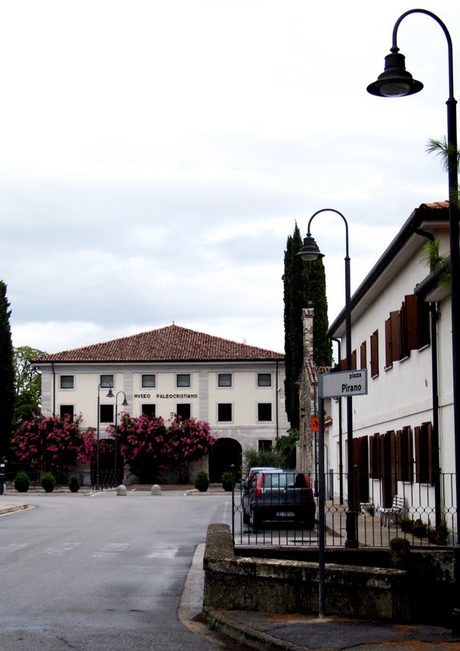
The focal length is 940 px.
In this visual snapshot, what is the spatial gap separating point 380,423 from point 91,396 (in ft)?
152

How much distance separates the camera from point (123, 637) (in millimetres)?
9720

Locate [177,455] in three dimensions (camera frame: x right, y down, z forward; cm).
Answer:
(-362, 905, 6508)

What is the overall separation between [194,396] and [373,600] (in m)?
59.6

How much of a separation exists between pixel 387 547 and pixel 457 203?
615 centimetres

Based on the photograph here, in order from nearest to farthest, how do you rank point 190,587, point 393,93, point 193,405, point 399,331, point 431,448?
point 393,93 < point 190,587 < point 431,448 < point 399,331 < point 193,405

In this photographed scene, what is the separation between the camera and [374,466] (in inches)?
1096

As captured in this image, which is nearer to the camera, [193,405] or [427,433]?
[427,433]

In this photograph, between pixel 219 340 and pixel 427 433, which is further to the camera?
pixel 219 340

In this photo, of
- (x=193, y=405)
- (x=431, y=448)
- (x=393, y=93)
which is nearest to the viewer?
(x=393, y=93)

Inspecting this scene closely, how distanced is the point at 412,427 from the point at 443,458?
9.55 feet

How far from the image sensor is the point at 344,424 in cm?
3530

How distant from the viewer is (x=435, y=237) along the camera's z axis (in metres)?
18.6

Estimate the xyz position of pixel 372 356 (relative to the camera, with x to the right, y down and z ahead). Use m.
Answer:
(4.16, 0.90, 27.56)

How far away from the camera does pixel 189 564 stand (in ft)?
55.5

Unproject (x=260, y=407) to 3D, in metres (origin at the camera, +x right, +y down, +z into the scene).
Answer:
(2.24, 6.08, 69.62)

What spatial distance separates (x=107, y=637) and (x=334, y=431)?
29215 mm

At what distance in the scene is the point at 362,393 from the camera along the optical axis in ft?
33.7

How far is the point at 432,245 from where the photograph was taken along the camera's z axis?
34.8 ft

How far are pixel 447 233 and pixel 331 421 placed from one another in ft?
70.4

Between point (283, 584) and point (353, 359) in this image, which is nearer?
point (283, 584)

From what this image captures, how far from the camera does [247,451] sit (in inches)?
2473

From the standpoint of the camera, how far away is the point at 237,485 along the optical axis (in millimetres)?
60754
